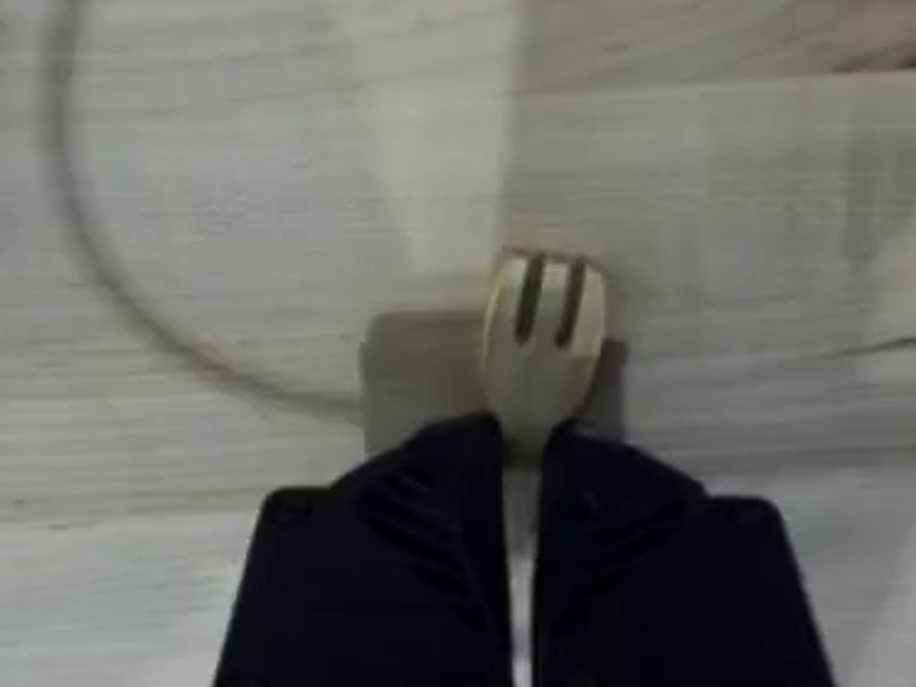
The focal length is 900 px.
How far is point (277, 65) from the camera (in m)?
0.169
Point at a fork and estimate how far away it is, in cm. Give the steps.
Position in the image: (542, 341)
Edge pixels: (481, 348), (598, 364)
Size in the image = sqrt((598 - 481)^2 + (364 - 348)^2) = 118 px
Actual size: about 2.7 cm
Depth = focal length * actual size / size in the image = 900 * 2.7 / 118 = 20.6 cm
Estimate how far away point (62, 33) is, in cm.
16.5
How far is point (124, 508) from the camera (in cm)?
21.6
